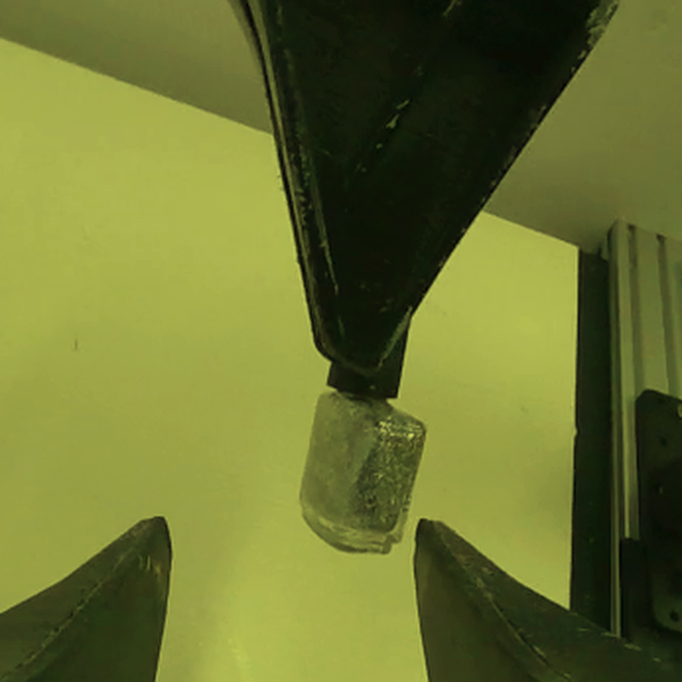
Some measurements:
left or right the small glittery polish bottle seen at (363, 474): right
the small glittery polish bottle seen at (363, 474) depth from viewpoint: 16 cm
